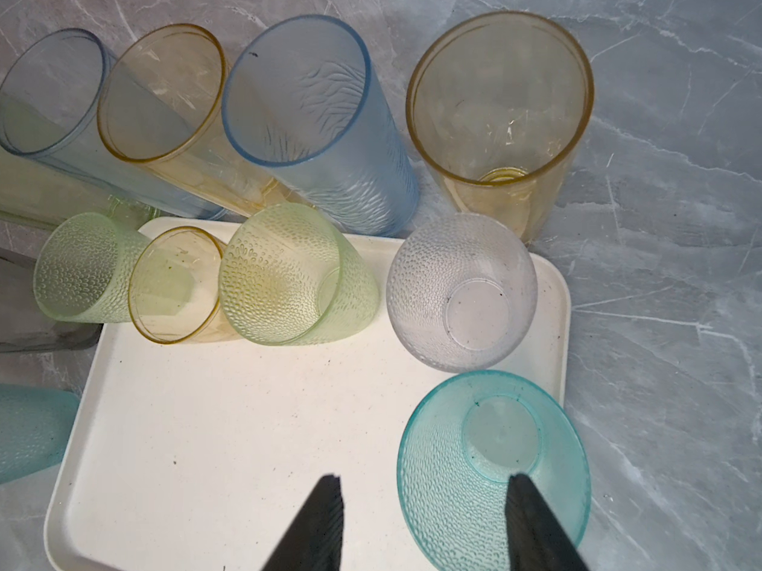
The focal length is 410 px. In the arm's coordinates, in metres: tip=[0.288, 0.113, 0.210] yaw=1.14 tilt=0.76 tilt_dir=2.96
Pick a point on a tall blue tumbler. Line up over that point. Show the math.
Tall blue tumbler: at (330, 85)
Going straight down, the gripper lands at: (472, 442)
Error right in the image ≈ -0.082 m
Error up in the image ≈ 0.189 m
Image right, in the arm's axes = (cos(yaw), sin(yaw)) = (cos(1.14), sin(1.14)) = (0.418, 0.909)
Image up, in the arm's axes = (-sin(yaw), cos(yaw)) = (-0.909, 0.418)
Move = error right × image right + error up × image up = -0.082 × (0.418, 0.909) + 0.189 × (-0.909, 0.418) = (-0.206, 0.004) m
New position = tip + move = (0.288, 0.113) + (-0.206, 0.004) = (0.082, 0.117) m
Distance to move = √((-0.206)² + 0.004²) = 0.206 m
Lined up to begin with (within 0.02 m)? 0.206 ≥ 0.02, so no
